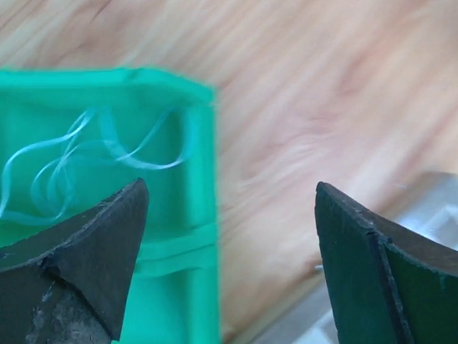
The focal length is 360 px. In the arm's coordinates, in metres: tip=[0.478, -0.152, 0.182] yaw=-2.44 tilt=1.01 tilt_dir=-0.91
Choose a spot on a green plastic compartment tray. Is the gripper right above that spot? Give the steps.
Green plastic compartment tray: pixel (16, 108)
Going straight down, the gripper lands at: (216, 189)
Offset right in the image: about -0.160 m
Offset up in the image: about 0.062 m
Image right, in the arm's axes = (cos(yaw), sin(yaw)) = (cos(-2.44), sin(-2.44)) = (-0.764, -0.645)
Image up, in the arm's axes = (-sin(yaw), cos(yaw)) = (0.645, -0.764)
Move = offset right * image right + offset up * image up = -0.160 * (-0.764, -0.645) + 0.062 * (0.645, -0.764) = (0.162, 0.056) m
New position = tip + move = (0.478, -0.152) + (0.162, 0.056) = (0.640, -0.096) m
Length of the move = sqrt(0.162^2 + 0.056^2) = 0.171 m
Lined up (within 0.02 m)? 0.171 >= 0.02, so no
